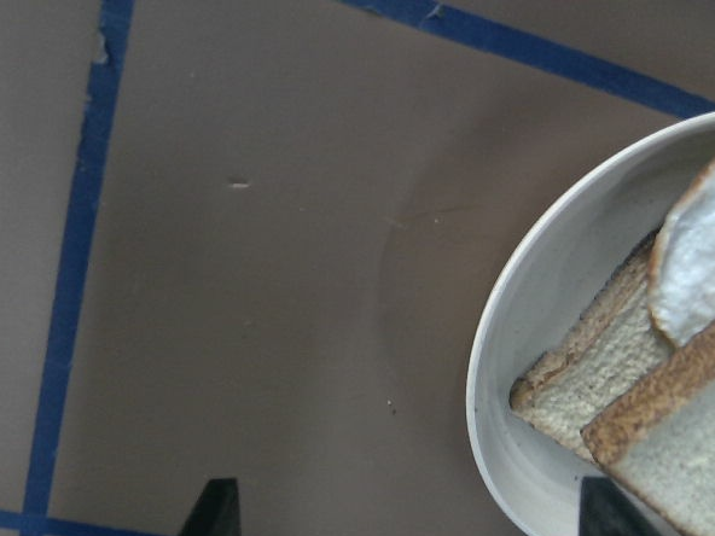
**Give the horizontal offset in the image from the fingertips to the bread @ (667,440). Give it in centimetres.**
right by 10.1 centimetres

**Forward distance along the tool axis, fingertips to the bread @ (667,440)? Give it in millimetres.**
48 millimetres

